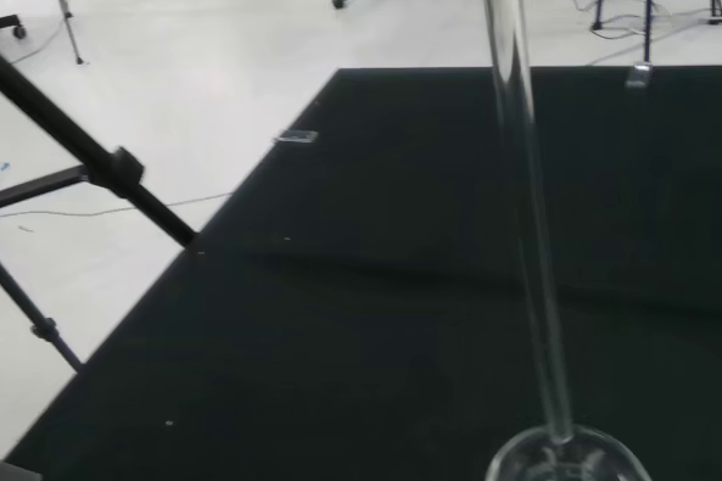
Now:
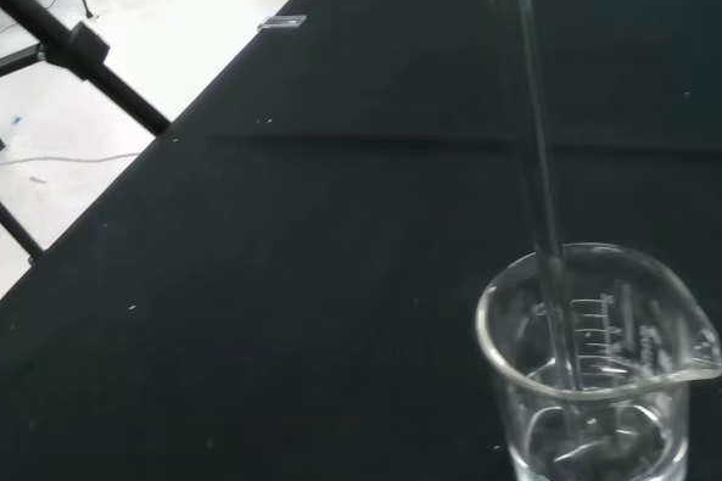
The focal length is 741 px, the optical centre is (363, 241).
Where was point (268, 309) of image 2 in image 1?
[294, 430]
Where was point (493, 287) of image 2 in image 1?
[498, 459]
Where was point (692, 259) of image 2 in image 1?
[652, 404]
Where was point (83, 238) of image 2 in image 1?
[122, 348]
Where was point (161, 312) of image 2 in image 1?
[198, 427]
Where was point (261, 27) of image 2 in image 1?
[276, 139]
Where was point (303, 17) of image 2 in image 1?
[314, 133]
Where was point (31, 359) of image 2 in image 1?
[83, 468]
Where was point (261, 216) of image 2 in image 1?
[283, 336]
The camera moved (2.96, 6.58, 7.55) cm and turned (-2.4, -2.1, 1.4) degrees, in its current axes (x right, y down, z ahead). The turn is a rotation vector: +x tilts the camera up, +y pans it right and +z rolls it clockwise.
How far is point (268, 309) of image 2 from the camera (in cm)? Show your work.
In image 1: (294, 430)
Lens distortion: small
Without the rotation = (294, 430) rotated by (2.4, 2.1, -1.4) degrees = (326, 398)
Shift in y = 398 − 309 = 89 px
Pixels from centre = 398 − 241 = 157 px
Depth = (focal length × move down − pixels from centre × move ahead) / shift = (741 × 6.58 − 157 × 7.55) / 89 = (4875.78 − 1185.35) / 89 = 3690.43 / 89 = 41.5 cm
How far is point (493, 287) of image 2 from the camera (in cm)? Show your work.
In image 1: (498, 459)
Lens distortion: small
Without the rotation = (498, 459) rotated by (2.4, 2.1, -1.4) degrees = (529, 423)
Shift in y = 423 − 287 = 136 px
Pixels from centre = 423 − 241 = 182 px
Depth = (focal length × move down − pixels from centre × move ahead) / shift = (741 × 6.58 − 182 × 7.55) / 136 = (4875.78 − 1374.1) / 136 = 3501.68 / 136 = 25.7 cm
